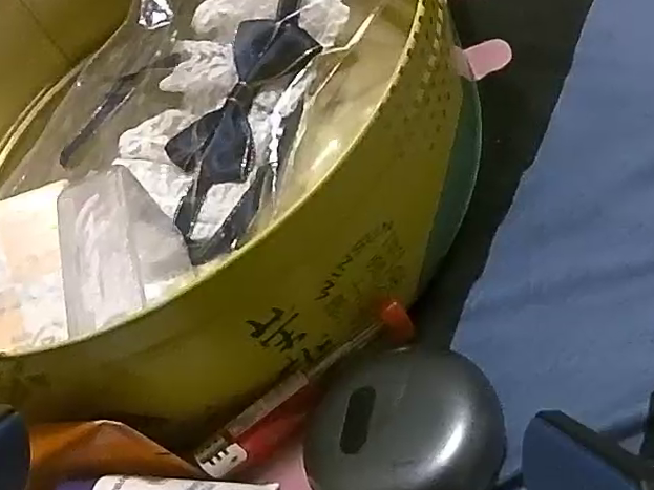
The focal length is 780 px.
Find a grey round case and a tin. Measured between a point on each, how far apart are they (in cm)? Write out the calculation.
Grey round case: at (402, 447), depth ≈ 21.2 cm
Tin: at (345, 282), depth ≈ 23.9 cm
Offset in the image plane ≈ 4.7 cm
Depth offset = 23.9 - 21.2 = 2.7 cm
Distance = √(offset in the image plane² + depth offset²) = √(4.7² + 2.7²) = 5.4 cm
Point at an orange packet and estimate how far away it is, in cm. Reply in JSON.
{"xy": [104, 447], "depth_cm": 23.9}
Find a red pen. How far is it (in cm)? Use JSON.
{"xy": [292, 399], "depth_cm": 24.8}
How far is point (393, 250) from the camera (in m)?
0.249
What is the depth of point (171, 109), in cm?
36.5
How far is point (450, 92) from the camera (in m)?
0.264
